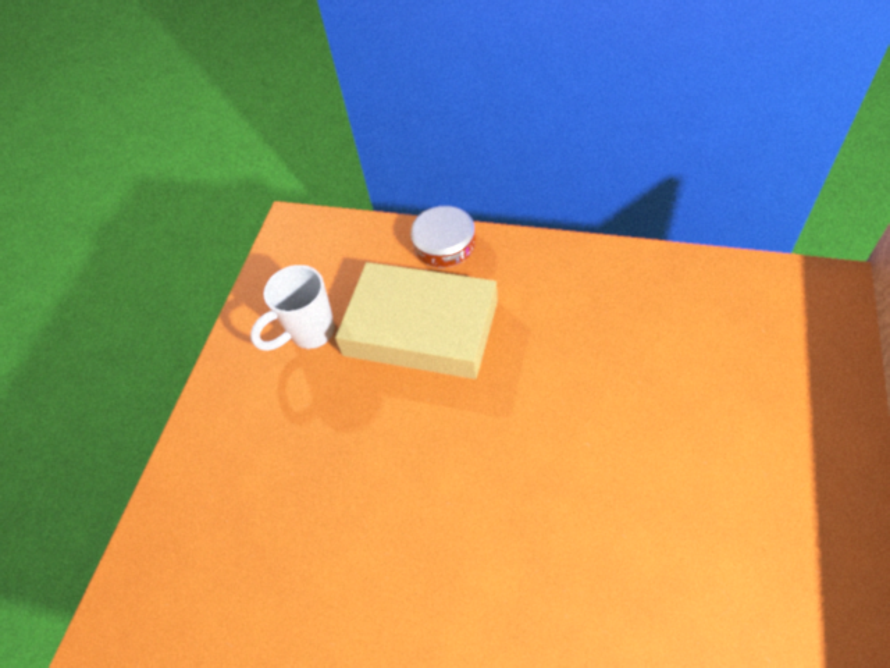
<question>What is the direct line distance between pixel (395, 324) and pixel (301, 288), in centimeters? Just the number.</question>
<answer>13.5</answer>
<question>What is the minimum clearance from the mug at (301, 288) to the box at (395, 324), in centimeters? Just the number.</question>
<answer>2.1</answer>
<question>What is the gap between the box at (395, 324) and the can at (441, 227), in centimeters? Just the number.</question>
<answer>3.6</answer>
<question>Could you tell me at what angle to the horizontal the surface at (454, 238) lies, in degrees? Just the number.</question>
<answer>1</answer>
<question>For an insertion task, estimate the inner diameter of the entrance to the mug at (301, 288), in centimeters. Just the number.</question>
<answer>6.6</answer>
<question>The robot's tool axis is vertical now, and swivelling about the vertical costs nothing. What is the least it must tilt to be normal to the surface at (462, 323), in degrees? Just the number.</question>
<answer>0</answer>
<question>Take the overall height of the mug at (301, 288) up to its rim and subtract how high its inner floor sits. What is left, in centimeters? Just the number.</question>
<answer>8.1</answer>
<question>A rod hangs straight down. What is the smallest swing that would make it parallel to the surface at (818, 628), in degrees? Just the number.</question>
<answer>90</answer>
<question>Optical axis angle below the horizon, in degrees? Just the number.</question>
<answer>56</answer>
